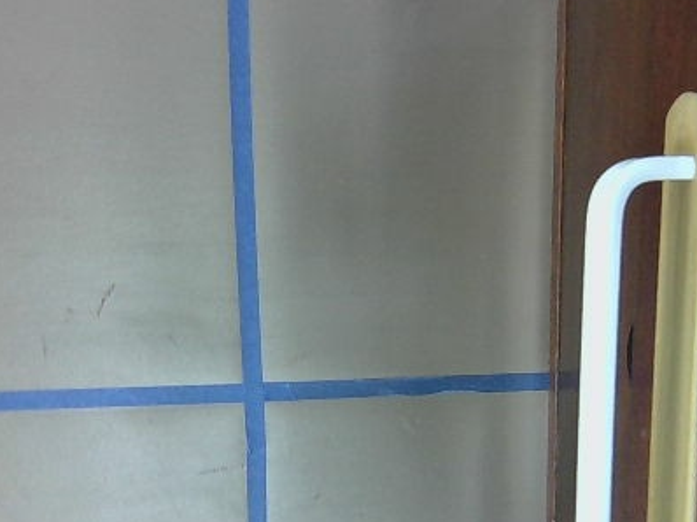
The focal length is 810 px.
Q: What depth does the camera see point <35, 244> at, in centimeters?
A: From the viewpoint of this photo, point <35, 244> is 40.5 centimeters away.
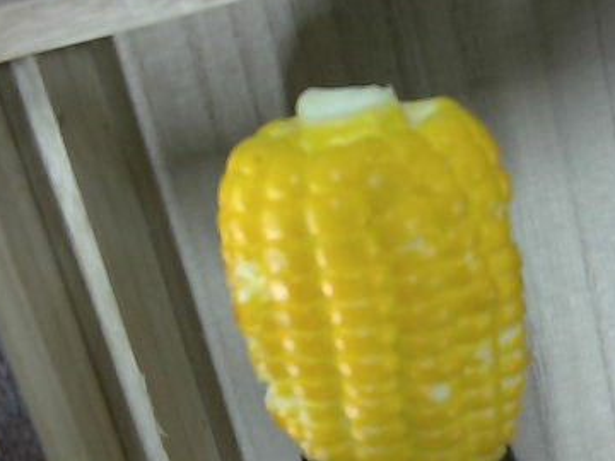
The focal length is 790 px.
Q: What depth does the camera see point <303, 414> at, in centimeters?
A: From the viewpoint of this photo, point <303, 414> is 12.9 centimeters away.
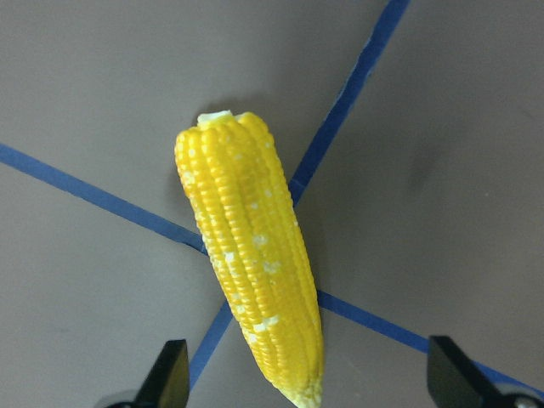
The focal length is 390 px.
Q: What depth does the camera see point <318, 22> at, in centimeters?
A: From the viewpoint of this photo, point <318, 22> is 18.1 centimeters away.
